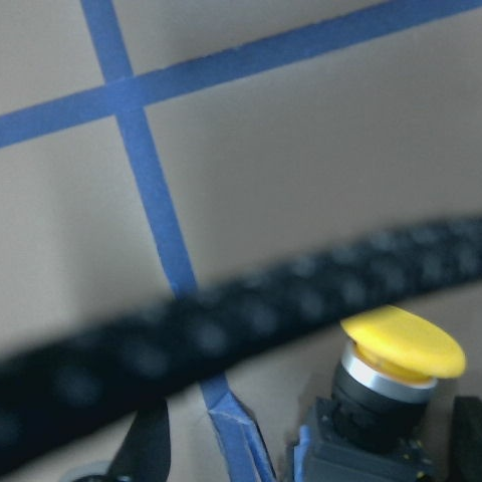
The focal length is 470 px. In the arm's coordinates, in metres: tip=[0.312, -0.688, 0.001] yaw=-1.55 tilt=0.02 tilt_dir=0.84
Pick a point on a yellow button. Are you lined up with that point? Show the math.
Yellow button: at (403, 345)
Where the gripper would land: (307, 409)
Error right in the picture: about 0.028 m
Error up in the picture: about 0.029 m
Picture right, in the arm's axes = (cos(yaw), sin(yaw)) = (cos(-1.55), sin(-1.55)) = (0.021, -1.000)
Picture up, in the arm's axes = (-sin(yaw), cos(yaw)) = (1.000, 0.021)
Move = error right * picture right + error up * picture up = 0.028 * (0.021, -1.000) + 0.029 * (1.000, 0.021) = (0.030, -0.027) m
Goal = tip + move = (0.312, -0.688) + (0.030, -0.027) = (0.342, -0.715) m
Length of the move = sqrt(0.030^2 + (-0.027)^2) = 0.040 m
Lined up (within 0.02 m)? 0.040 >= 0.02, so no
